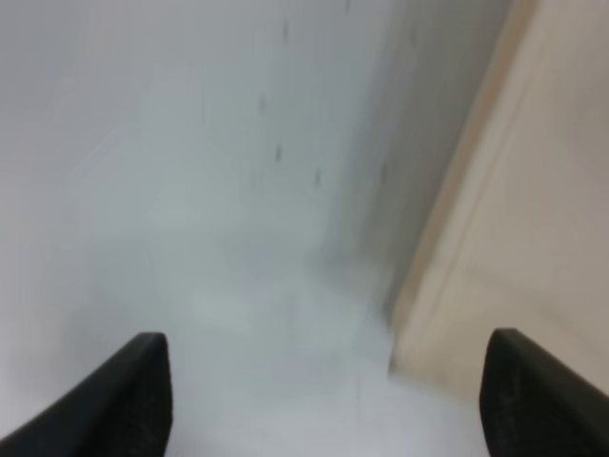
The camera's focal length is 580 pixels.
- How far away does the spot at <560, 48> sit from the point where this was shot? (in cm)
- About 26.8 centimetres.
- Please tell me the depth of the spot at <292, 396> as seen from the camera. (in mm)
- About 328 millimetres.
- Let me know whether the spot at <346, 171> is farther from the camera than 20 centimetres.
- Yes.
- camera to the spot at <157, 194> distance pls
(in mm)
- About 301 millimetres.
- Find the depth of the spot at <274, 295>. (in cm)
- About 31.3 centimetres.
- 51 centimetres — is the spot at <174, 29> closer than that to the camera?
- Yes.
